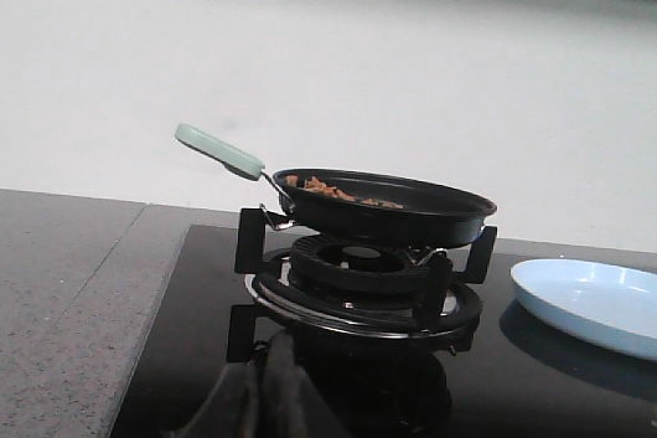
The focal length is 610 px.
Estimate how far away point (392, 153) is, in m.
0.725
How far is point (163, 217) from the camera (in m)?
0.674
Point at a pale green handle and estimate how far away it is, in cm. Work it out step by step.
Pixel: (220, 149)
Edge pixels: (175, 130), (263, 174)
Span in the image = √((263 - 175)² + (174 - 130)²) = 98 px
Physical span ≈ 6.5 cm
Distance = focal length · physical span / span in the image = 610 · 6.5 / 98 = 40.5 cm
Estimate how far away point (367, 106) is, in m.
0.706
